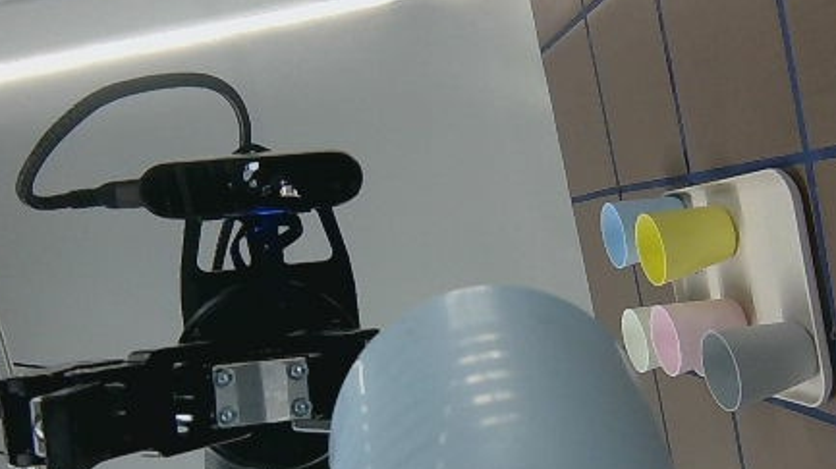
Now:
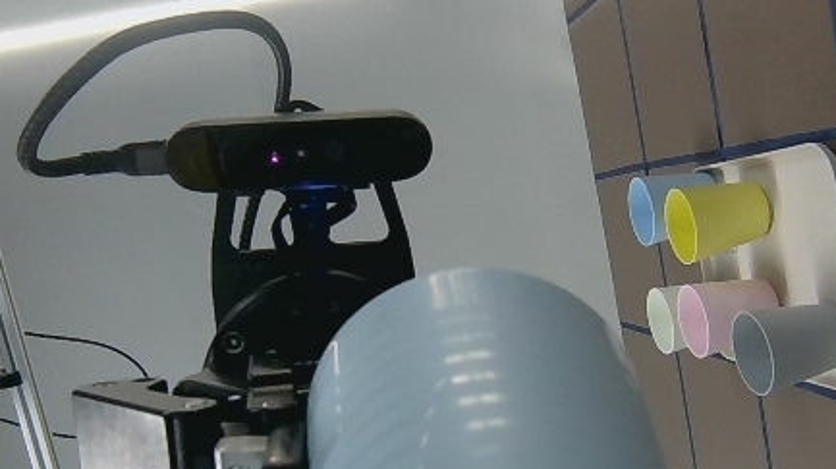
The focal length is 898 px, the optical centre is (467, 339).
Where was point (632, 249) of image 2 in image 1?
[607, 271]
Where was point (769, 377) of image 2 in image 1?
[737, 393]
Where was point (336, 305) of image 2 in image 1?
moved
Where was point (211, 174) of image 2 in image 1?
moved
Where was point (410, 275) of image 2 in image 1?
moved
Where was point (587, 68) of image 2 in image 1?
[561, 95]
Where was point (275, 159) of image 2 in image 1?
moved
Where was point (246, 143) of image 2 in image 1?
moved
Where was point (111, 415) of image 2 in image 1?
moved
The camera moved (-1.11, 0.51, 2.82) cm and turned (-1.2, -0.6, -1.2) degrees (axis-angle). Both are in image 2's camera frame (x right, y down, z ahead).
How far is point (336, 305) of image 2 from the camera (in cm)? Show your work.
Match in image 1: it moved, so can't triangulate
Depth by eye ≈ 28.8 cm
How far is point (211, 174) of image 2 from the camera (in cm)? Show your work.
Match in image 1: it moved, so can't triangulate
Depth by eye ≈ 29.0 cm
